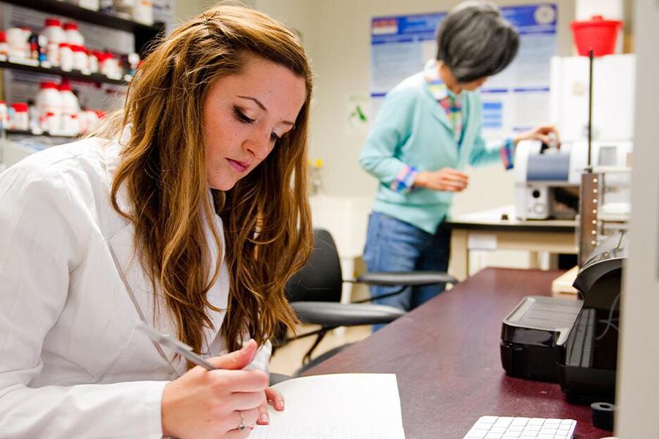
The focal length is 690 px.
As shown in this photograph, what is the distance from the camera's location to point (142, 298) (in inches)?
38.1

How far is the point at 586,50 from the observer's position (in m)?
3.90

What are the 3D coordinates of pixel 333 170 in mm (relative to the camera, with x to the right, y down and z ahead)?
(29, -359, 5000)

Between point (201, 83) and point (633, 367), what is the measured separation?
0.76 metres

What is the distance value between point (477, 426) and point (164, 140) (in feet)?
1.95

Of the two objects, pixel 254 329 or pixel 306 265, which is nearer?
pixel 254 329

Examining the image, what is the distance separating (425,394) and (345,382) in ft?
0.41

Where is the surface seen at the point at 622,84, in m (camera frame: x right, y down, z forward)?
(1.61, -0.74, 3.78)

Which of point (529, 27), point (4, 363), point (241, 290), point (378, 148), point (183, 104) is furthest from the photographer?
point (529, 27)

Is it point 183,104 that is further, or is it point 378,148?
point 378,148

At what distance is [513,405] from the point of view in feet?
3.31

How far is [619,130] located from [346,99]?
6.19 ft

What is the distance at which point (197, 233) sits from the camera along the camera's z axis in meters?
1.07

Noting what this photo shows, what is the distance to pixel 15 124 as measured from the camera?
9.09 ft

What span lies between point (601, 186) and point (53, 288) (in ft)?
4.73

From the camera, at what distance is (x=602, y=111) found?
388 cm

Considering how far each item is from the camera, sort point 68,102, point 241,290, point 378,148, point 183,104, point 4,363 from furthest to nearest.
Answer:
point 68,102, point 378,148, point 241,290, point 183,104, point 4,363

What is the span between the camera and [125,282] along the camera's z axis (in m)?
0.95

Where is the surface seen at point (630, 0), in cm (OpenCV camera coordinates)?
(175, -128, 401)

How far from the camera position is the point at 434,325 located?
4.95 ft

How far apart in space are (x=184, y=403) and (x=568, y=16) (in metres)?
4.22

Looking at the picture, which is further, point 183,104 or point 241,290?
point 241,290

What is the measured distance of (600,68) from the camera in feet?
12.6
